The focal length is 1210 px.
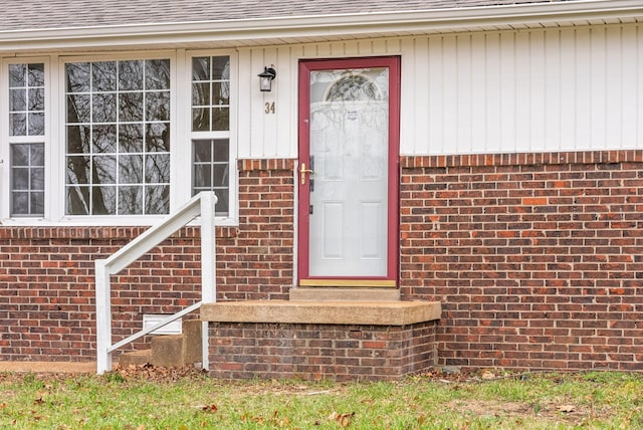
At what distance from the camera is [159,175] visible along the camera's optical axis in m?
11.6

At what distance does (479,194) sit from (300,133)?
1.75 metres

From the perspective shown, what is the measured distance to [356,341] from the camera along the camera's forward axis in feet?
31.9

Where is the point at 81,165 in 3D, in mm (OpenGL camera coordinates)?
(-2338, 485, -11828)

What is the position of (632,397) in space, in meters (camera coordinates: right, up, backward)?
(2.23, -1.31, -8.70)

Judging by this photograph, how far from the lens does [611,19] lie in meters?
10.1

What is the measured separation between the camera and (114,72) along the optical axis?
463 inches

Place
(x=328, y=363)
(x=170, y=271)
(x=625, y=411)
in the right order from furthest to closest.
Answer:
(x=170, y=271), (x=328, y=363), (x=625, y=411)

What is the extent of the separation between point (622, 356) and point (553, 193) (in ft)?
4.96

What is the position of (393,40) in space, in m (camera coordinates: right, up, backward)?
(0.65, 1.57, -10.93)

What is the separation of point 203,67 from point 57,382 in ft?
11.0

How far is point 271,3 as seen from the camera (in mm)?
11461

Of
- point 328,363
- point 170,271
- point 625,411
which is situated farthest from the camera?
point 170,271

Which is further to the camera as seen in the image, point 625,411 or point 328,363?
point 328,363

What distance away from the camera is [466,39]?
423 inches

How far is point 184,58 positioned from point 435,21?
102 inches

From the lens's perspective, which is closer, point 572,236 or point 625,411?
point 625,411

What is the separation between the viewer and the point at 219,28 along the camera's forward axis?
10797 mm

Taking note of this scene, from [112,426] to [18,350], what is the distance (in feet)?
14.7

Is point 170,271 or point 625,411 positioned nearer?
point 625,411

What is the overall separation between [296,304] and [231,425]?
2273 millimetres

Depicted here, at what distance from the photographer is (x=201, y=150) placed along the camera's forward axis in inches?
455

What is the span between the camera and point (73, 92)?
38.9 feet
